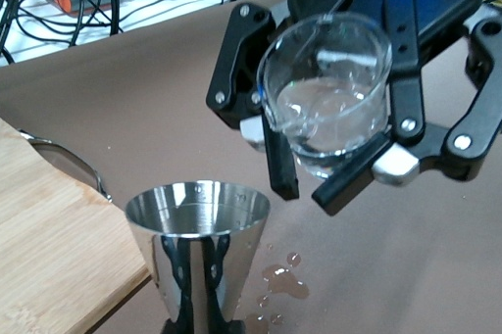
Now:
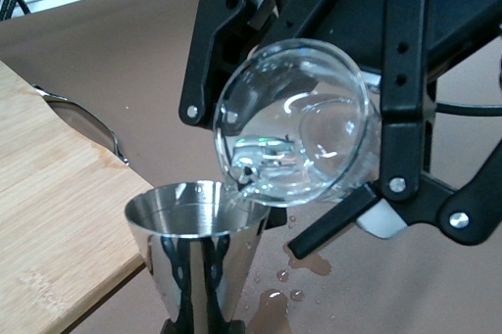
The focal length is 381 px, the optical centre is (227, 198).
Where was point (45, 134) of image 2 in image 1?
[30, 175]
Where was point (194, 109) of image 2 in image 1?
moved
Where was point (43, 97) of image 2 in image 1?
[28, 140]
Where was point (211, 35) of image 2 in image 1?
moved
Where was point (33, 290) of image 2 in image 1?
[20, 325]
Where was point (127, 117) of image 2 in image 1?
[109, 156]
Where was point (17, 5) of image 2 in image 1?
[1, 55]
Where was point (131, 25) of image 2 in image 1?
[112, 71]
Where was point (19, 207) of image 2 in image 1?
[5, 245]
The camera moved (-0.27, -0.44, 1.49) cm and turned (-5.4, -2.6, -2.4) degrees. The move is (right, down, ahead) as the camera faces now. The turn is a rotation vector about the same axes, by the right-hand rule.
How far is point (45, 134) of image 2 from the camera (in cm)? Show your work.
Match in image 1: (30, 175)
Lens distortion: small
Without the rotation = (30, 175) rotated by (5.4, 2.6, 2.4) degrees = (51, 132)
Disparity in x = 51 - 45 = 6 px, too small to triangulate
Depth by eye ~ 26.9 cm
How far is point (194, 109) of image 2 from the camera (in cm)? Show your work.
Match in image 1: it moved, so can't triangulate
Depth by eye ~ 15.0 cm
